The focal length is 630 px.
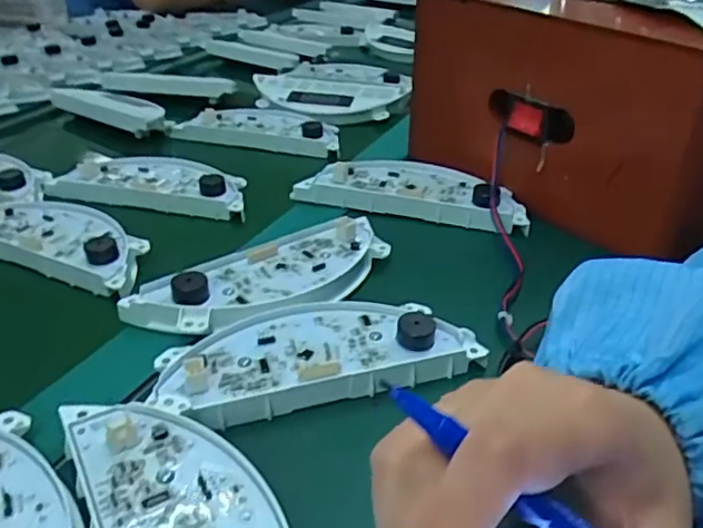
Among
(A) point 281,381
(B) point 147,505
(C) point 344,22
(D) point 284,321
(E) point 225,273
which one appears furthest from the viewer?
(C) point 344,22

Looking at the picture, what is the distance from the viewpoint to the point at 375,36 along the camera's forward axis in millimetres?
985

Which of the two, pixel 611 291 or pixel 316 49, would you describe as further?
pixel 316 49

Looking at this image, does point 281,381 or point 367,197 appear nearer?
point 281,381

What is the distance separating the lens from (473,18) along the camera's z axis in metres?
0.504

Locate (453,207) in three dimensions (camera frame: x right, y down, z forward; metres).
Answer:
(0.077, -0.043, 0.478)

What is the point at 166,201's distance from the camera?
533mm

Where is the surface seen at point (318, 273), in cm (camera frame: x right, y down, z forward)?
(-2.1, 0.6, 40.2)

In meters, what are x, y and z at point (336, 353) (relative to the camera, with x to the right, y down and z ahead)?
(-0.008, 0.048, 0.342)

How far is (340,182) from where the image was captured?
51.4 centimetres

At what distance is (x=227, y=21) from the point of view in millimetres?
1084

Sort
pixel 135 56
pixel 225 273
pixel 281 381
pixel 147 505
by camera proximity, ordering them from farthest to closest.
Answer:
pixel 135 56
pixel 225 273
pixel 281 381
pixel 147 505

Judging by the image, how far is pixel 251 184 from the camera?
27.63 inches

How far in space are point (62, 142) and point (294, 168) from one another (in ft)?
1.029

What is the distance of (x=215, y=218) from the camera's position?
52.4cm

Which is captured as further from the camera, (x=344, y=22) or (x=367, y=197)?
(x=344, y=22)

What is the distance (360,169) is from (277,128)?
0.173m

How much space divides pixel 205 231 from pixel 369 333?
0.234 metres

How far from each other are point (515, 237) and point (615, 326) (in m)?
0.210

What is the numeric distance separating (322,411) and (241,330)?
66 mm

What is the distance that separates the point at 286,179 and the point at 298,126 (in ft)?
0.188

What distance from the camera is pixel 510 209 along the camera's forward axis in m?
0.476

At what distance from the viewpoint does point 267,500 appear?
0.847 feet
